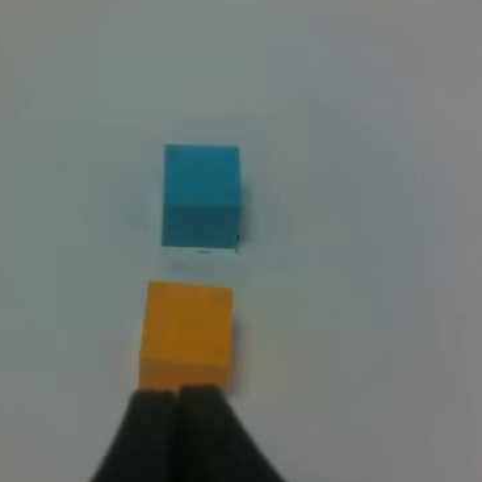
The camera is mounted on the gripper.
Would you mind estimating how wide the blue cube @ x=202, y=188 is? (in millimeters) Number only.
39
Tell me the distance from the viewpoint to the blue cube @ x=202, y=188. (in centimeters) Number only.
41.0
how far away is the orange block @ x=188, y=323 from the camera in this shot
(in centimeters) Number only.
36.3
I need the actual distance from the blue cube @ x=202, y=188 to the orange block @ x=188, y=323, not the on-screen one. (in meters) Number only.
0.080
